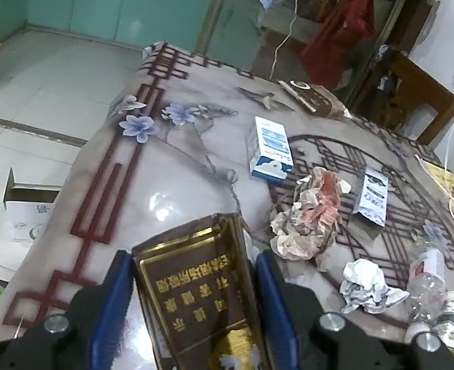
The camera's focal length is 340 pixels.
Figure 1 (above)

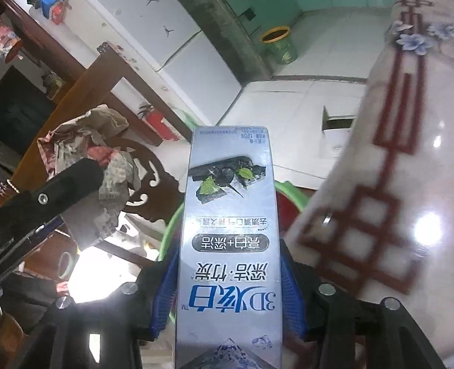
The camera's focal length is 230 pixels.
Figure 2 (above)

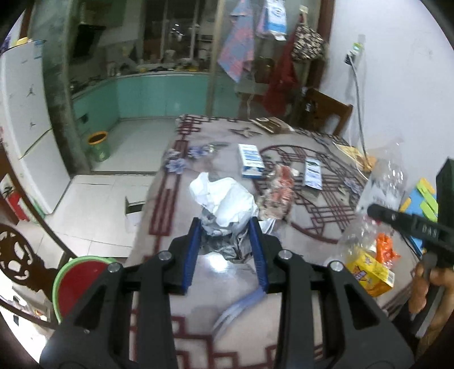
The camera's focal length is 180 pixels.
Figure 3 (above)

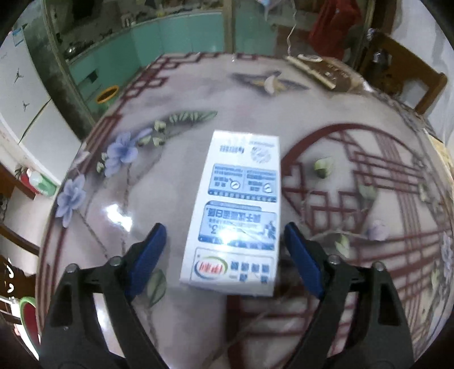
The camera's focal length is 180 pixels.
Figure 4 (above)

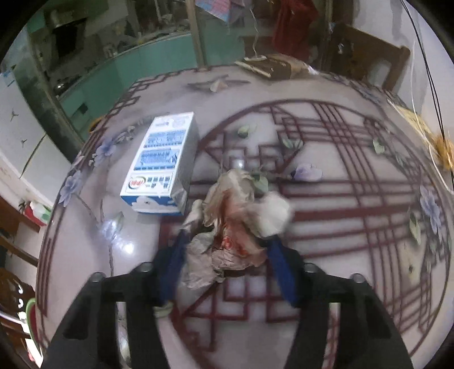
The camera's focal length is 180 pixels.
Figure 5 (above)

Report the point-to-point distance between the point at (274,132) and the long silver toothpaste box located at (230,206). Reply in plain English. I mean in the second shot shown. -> Roughly 127.7 cm.
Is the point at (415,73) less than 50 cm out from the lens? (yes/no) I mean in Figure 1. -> no
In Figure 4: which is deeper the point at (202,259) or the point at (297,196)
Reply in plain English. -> The point at (297,196) lies farther out.
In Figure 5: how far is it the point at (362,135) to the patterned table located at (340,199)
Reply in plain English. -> 14.2 cm
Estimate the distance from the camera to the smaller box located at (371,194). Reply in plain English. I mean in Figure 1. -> 48.8 cm or so.
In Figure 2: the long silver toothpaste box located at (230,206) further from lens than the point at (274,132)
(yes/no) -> no
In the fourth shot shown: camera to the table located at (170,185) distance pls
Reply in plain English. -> About 15.1 cm from the camera.
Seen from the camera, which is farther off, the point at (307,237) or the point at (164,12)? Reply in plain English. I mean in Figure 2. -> I'd go with the point at (164,12).
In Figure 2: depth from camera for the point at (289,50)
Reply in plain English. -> Roughly 155.5 cm from the viewpoint.
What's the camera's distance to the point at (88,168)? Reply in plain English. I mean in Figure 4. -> That's 16.4 cm.
